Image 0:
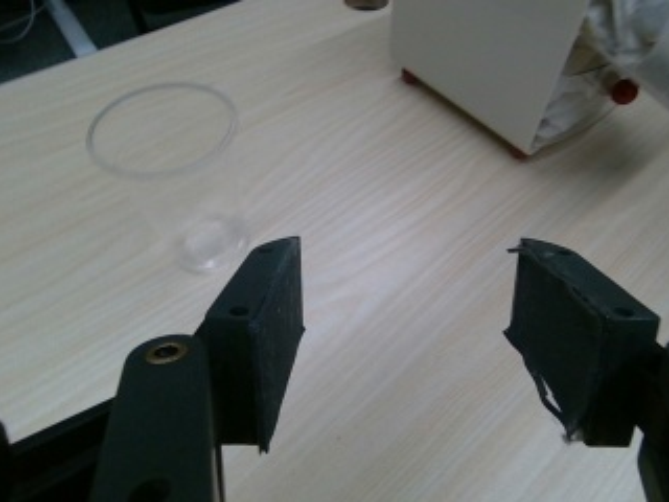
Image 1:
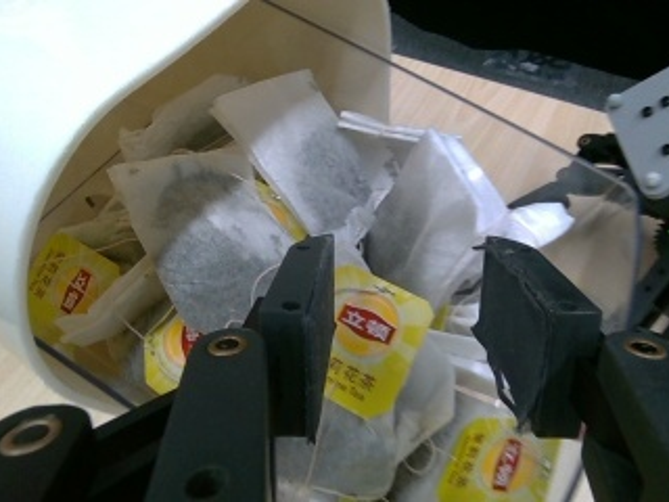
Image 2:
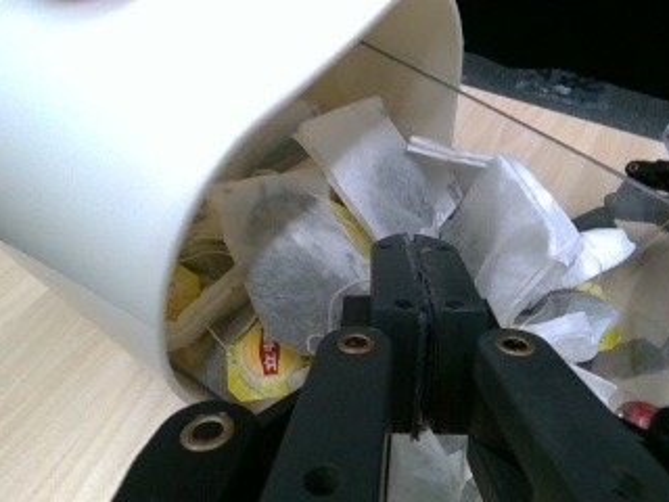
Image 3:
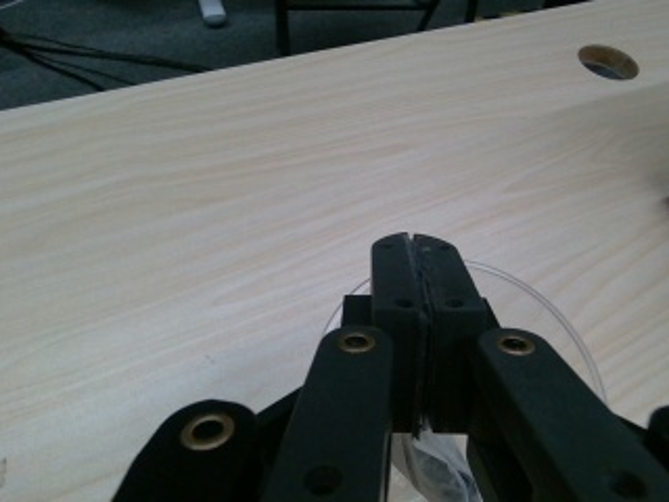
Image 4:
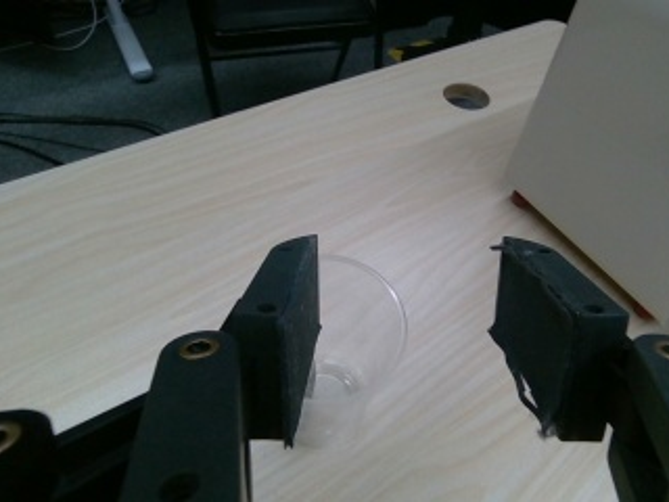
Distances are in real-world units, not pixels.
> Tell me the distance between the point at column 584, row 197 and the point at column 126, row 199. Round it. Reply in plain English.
~33 cm
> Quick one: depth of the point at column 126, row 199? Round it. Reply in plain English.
Somewhere near 36 cm.
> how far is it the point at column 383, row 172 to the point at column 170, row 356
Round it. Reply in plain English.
Straight line: 33 cm.
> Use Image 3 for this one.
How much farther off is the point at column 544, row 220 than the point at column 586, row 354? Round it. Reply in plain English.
About 5 cm.
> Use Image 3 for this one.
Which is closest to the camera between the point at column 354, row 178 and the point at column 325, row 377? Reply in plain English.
Closer: the point at column 325, row 377
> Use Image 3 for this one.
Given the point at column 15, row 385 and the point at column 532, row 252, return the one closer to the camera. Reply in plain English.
The point at column 15, row 385, I think.
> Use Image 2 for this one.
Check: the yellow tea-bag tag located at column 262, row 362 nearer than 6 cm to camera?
no
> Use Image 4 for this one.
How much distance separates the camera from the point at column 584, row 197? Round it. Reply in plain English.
Estimated at 30 cm.
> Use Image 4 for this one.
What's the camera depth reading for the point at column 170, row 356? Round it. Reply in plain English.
Approximately 7 cm.
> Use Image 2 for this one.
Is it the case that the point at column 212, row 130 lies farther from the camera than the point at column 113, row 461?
no
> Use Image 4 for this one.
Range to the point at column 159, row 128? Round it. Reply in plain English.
About 142 cm.
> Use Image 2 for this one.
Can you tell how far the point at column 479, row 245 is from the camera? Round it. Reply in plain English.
Roughly 14 cm.
